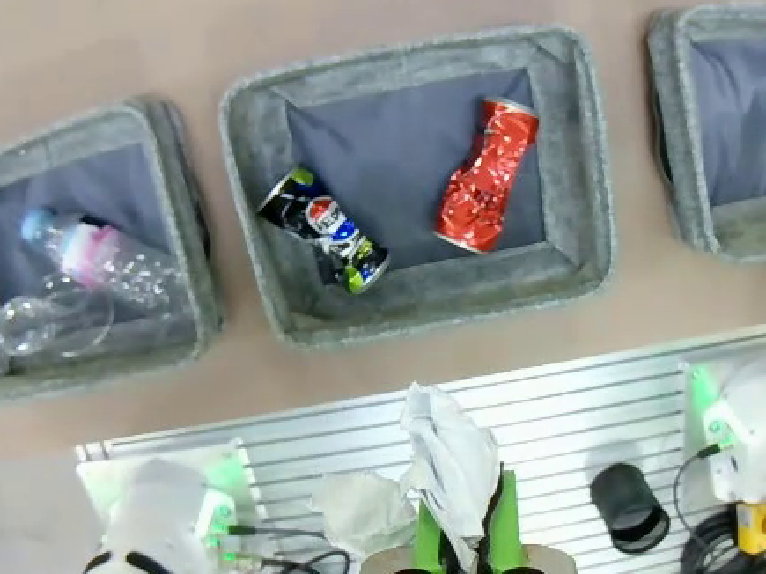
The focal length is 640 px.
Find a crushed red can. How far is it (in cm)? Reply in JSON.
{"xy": [472, 206], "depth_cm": 50.9}
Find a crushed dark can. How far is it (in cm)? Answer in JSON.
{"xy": [301, 206], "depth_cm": 49.1}
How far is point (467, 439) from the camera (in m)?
0.135
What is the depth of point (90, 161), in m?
0.507
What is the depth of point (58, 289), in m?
0.547
